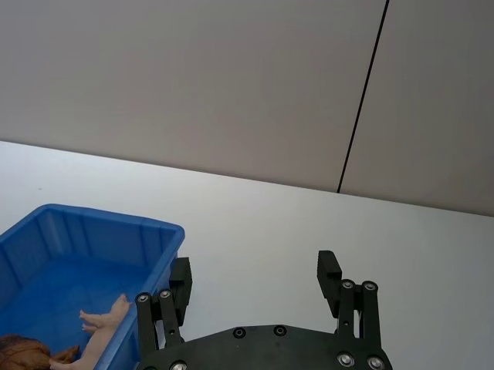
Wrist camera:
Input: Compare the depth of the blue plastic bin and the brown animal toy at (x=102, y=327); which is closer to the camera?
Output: the brown animal toy
